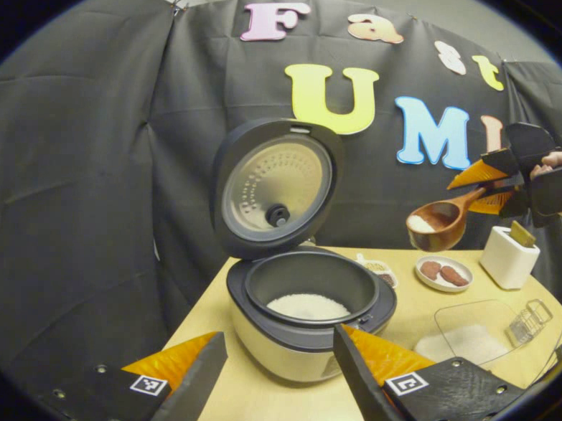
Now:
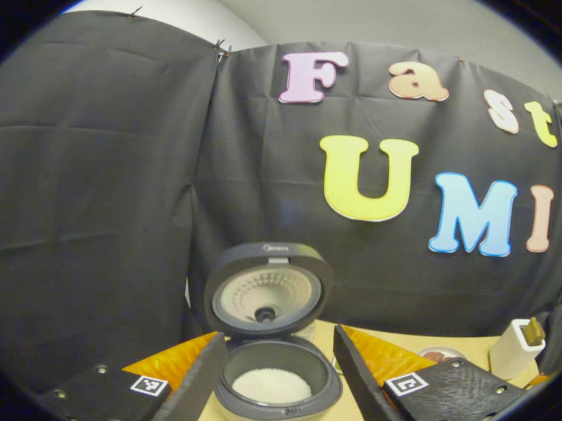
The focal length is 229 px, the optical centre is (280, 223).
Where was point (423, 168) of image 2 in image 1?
[384, 93]
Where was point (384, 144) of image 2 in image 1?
[347, 71]
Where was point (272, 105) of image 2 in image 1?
[233, 43]
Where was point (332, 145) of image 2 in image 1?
[297, 72]
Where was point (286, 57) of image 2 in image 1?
[248, 6]
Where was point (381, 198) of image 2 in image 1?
[349, 114]
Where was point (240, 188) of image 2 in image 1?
[203, 117]
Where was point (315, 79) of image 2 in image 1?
[277, 22]
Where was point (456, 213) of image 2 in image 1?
[417, 129]
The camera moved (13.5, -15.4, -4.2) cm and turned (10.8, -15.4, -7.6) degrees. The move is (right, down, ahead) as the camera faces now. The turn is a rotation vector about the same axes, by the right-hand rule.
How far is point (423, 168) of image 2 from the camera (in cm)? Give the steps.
Same point in image 1: (384, 93)
Lens distortion: too large to triangulate
Depth by eye ≈ 66.1 cm
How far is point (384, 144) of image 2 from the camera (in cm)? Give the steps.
Same point in image 1: (347, 71)
Lens distortion: too large to triangulate
Depth by eye ≈ 69.8 cm
